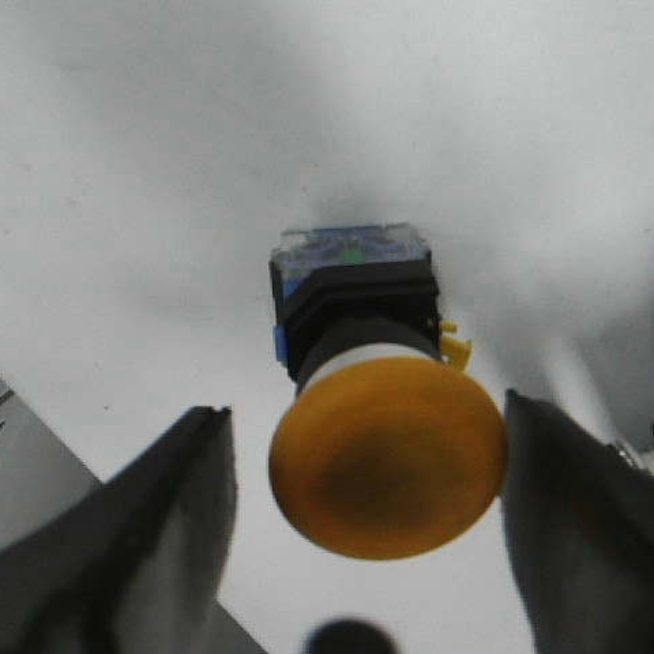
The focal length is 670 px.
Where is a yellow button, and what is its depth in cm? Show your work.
Location: (387, 462)
Endpoints: (270, 457), (506, 457)
Apparent span = 506 − 270 = 236 px
True span ≈ 3.8 cm
Distance = focal length × true span / apparent span = 670 × 3.8 / 236 = 10.8 cm
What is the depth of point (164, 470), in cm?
9.2
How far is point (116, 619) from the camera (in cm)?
7.1
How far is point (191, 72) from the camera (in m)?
0.147
